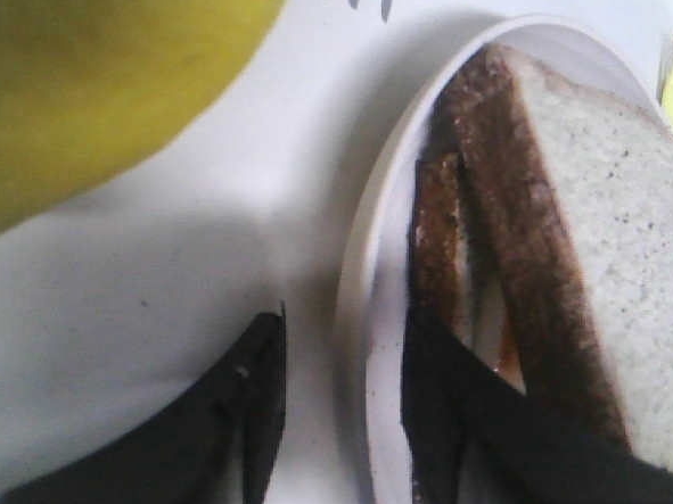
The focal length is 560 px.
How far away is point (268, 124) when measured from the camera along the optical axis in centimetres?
13.7

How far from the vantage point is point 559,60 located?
0.177 m

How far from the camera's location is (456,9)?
0.184 metres

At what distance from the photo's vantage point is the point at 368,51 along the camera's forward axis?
0.158 metres

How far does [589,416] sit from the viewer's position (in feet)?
0.407

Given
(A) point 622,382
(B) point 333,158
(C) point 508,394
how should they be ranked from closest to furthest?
(C) point 508,394, (A) point 622,382, (B) point 333,158

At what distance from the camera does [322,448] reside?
15.0 centimetres

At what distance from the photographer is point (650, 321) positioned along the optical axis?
0.477 feet

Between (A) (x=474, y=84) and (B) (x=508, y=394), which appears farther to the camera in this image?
(A) (x=474, y=84)

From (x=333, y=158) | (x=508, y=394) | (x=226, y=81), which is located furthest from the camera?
(x=333, y=158)

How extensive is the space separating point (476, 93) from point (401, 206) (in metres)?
0.037

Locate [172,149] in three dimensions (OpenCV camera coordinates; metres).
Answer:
(-0.036, -0.022, 0.121)

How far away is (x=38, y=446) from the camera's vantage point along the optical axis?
106mm

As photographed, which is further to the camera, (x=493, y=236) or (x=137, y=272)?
(x=493, y=236)

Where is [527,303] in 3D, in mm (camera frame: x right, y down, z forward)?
(45, 12, 133)

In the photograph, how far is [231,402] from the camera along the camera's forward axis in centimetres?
8.2

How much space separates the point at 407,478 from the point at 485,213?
7.6 centimetres

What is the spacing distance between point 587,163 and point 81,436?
0.438 feet

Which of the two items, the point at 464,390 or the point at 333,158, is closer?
the point at 464,390

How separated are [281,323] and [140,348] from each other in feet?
0.097

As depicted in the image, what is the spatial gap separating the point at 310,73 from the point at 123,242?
6.6cm

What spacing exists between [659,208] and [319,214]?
0.104 m

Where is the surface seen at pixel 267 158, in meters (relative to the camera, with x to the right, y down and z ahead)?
(-0.017, -0.023, 0.137)
